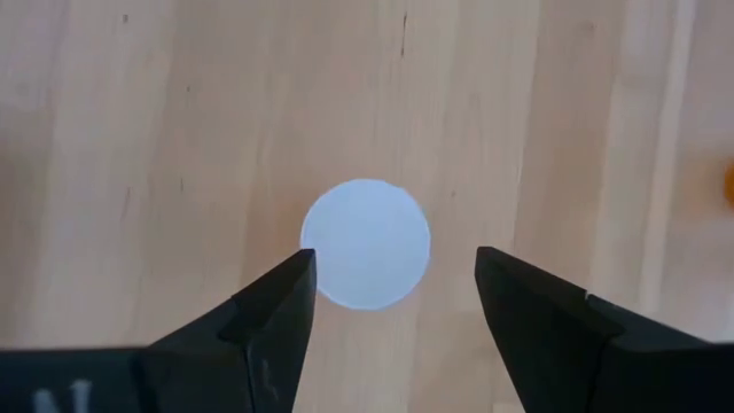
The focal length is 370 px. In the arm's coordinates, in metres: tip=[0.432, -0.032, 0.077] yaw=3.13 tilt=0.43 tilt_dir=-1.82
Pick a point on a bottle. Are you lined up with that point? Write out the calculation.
Bottle: pixel (366, 243)
Going straight down, the gripper lands at: (394, 263)
Offset right in the image ≈ -0.009 m
Offset up in the image ≈ 0.006 m
Image right, in the arm's axes = (cos(yaw), sin(yaw)) = (cos(3.13), sin(3.13)) = (-1.000, 0.012)
Image up, in the arm's axes = (-sin(yaw), cos(yaw)) = (-0.012, -1.000)
Move = offset right × image right + offset up × image up = -0.009 × (-1.000, 0.012) + 0.006 × (-0.012, -1.000) = (0.009, -0.006) m
Goal = tip + move = (0.432, -0.032) + (0.009, -0.006) = (0.441, -0.038) m
Length of the move = √(0.009² + (-0.006)²) = 0.011 m
Lined up (within 0.02 m)? 0.011 < 0.02, so yes
